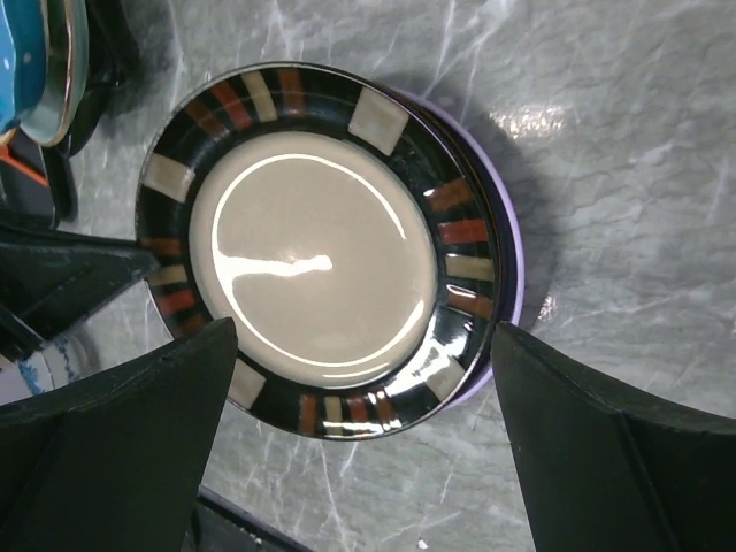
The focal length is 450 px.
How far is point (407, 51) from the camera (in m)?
0.251
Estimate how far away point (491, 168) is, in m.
0.214
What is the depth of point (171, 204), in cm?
27.8
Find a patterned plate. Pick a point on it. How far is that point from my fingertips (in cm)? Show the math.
Where the fingertips would meet: pixel (360, 329), depth ≈ 14.9 cm
Patterned plate: pixel (257, 108), depth ≈ 23.8 cm
Ahead = object depth - fingertip depth = 23.8 - 14.9 = 8.9 cm
Right of the fingertips ≈ -5.8 cm
Down from the fingertips ≈ -10.6 cm
Straight-line distance = √(ahead² + right² + down²) = √(8.9² + (-5.8)² + (-10.6)²) = 15.0 cm
